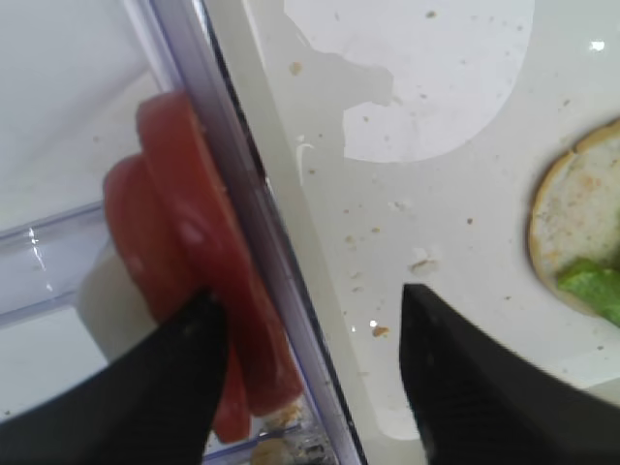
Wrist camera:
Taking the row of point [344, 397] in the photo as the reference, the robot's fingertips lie above it.
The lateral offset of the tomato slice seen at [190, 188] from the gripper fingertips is 0.03 m left.
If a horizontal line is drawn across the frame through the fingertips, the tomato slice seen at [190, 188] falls above it.
